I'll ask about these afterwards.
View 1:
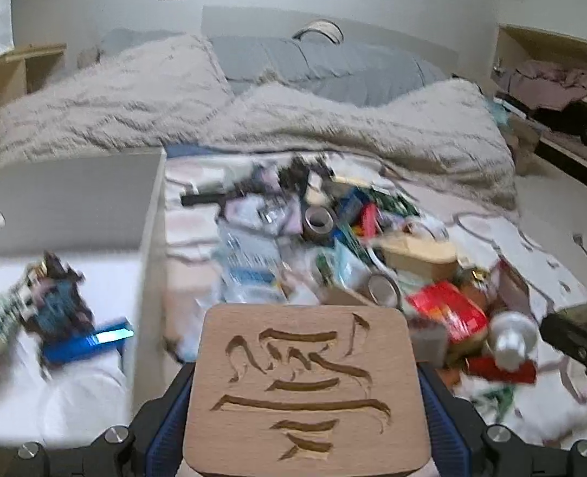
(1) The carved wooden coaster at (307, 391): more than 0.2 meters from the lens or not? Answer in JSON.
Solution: {"result": false}
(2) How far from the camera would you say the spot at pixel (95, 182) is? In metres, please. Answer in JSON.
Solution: {"result_m": 0.314}
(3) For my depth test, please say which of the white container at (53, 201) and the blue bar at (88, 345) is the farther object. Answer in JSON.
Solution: {"result": "white container"}
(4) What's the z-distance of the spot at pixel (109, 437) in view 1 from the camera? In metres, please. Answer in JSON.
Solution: {"result_m": 0.066}
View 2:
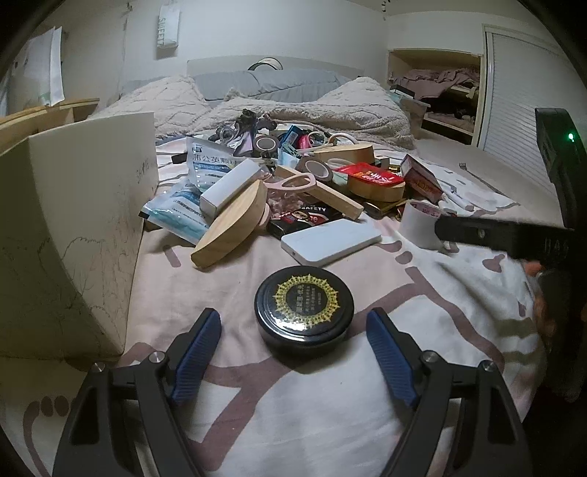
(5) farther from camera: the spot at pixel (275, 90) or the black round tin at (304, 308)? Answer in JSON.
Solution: {"result": "spot at pixel (275, 90)"}
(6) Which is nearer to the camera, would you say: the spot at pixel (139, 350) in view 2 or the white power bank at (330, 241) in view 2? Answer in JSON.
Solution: {"result": "spot at pixel (139, 350) in view 2"}
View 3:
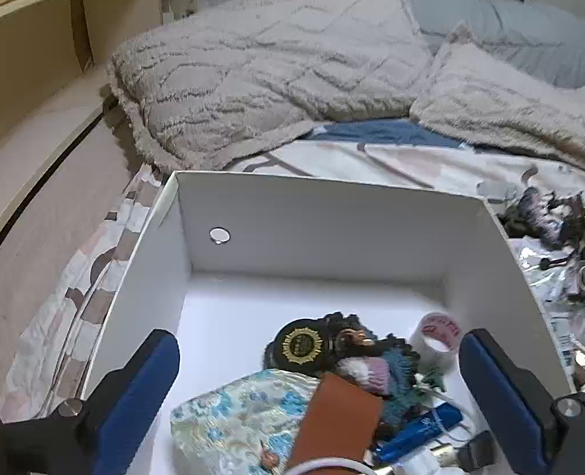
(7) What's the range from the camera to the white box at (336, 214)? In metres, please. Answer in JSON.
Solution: {"result_m": 0.291}
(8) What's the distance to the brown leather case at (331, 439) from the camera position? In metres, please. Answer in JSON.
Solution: {"result_m": 0.191}
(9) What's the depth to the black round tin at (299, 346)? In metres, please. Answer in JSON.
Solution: {"result_m": 0.262}
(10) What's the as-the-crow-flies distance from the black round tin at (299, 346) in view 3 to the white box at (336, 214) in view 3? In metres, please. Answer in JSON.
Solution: {"result_m": 0.111}
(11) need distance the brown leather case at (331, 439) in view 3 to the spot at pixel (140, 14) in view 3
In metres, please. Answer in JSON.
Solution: {"result_m": 0.988}
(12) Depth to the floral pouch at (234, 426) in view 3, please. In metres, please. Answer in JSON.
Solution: {"result_m": 0.202}
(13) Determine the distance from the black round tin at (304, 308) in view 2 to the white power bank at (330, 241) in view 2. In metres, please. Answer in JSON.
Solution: {"result_m": 0.076}
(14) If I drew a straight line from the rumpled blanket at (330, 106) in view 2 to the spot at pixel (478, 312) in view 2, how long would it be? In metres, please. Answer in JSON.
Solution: {"result_m": 0.646}
